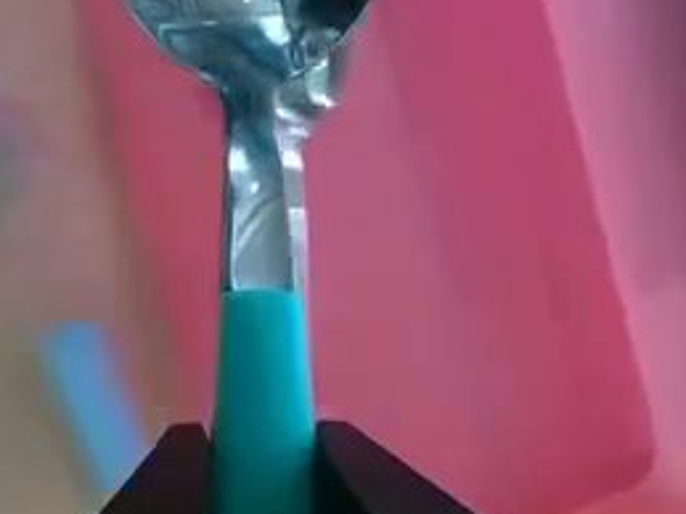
<question>Work out which of the teal-handled metal spoon at (252, 14) and point (560, 512) is closer to the camera.</question>
<answer>The teal-handled metal spoon at (252, 14) is nearer the lens.</answer>
<question>Work out which of the pink plastic tray at (557, 200) and point (311, 488) is closer to the camera.</question>
<answer>Point (311, 488) is nearer the lens.</answer>
<question>Work out which of point (639, 388) and point (372, 321) is closer to the camera.</question>
<answer>Point (372, 321) is nearer the lens.</answer>
<question>Work out which of point (86, 308) and point (504, 94) is closer to the camera.</question>
<answer>Point (86, 308) is nearer the lens.</answer>
<question>depth of point (483, 62)</question>
<answer>313 millimetres from the camera.</answer>
<question>Estimate the distance that separates the pink plastic tray at (557, 200) and the teal-handled metal spoon at (252, 14).</question>
<answer>Straight line: 227 millimetres.</answer>
